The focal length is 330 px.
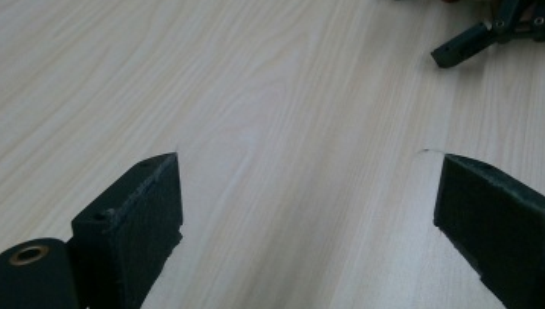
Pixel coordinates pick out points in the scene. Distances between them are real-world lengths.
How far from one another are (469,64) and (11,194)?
1.134 ft

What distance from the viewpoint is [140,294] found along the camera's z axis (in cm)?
7.3

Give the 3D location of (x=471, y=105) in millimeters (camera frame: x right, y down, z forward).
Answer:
(153, -38, 249)

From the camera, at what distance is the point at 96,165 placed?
8.41 inches

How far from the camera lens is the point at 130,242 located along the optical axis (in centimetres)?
6.9

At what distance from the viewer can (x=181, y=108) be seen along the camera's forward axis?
0.782 ft

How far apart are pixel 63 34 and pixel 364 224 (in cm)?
27.9

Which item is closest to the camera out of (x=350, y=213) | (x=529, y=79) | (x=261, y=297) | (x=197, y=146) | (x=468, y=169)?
(x=468, y=169)

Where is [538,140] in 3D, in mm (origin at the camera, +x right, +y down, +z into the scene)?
(194, -10, 235)

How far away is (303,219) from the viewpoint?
0.655 feet

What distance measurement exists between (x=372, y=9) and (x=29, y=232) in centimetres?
31.4

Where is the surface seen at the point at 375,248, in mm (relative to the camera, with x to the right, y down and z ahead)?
(60, 55, 192)

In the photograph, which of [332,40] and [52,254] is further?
[332,40]

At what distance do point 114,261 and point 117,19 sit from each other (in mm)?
279

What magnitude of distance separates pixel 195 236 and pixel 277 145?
7.9cm

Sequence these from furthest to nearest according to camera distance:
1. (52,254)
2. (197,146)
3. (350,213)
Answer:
1. (197,146)
2. (350,213)
3. (52,254)

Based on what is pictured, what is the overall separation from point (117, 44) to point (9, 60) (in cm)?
8.0

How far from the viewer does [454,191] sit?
8.8 centimetres

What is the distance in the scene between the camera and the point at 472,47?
242mm

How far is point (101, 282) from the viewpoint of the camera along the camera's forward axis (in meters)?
0.067

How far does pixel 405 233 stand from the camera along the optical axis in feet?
0.648

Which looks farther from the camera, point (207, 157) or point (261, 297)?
point (207, 157)

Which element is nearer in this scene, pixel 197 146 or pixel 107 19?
pixel 197 146
